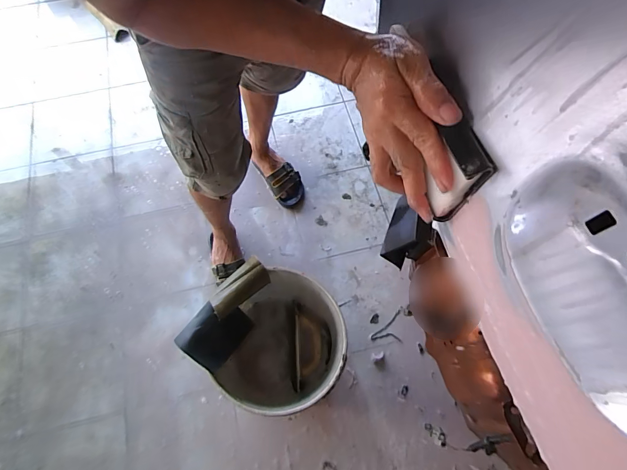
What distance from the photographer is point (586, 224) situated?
0.783 feet

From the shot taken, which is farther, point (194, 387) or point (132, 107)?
point (132, 107)

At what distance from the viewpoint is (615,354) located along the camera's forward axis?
23.1 cm

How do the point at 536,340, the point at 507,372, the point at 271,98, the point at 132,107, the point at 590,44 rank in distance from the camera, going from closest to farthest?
the point at 590,44 → the point at 536,340 → the point at 507,372 → the point at 271,98 → the point at 132,107

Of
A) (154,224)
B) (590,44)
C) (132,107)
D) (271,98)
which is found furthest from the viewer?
(132,107)

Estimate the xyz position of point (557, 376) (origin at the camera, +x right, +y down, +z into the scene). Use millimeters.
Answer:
(173, 101, 260)

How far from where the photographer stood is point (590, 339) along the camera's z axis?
0.242 m

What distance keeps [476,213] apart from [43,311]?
124.5cm

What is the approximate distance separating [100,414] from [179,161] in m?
0.772

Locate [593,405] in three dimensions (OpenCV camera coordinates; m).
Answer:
(0.182, 0.112, 0.240)

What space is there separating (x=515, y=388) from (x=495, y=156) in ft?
0.645

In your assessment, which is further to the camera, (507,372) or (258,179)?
(258,179)

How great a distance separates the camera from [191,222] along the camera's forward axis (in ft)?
3.799

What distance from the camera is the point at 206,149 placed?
2.072 ft

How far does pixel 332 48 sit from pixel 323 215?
859 millimetres

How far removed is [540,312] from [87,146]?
147.0cm

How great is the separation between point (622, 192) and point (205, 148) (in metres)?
0.578

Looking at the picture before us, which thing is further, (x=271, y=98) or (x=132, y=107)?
(x=132, y=107)

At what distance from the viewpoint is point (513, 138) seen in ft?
0.856

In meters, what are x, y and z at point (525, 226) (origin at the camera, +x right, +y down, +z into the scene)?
(0.155, -0.006, 0.268)

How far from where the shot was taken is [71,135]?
4.230ft

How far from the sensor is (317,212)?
1.190 m

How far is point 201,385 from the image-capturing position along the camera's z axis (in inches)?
38.45
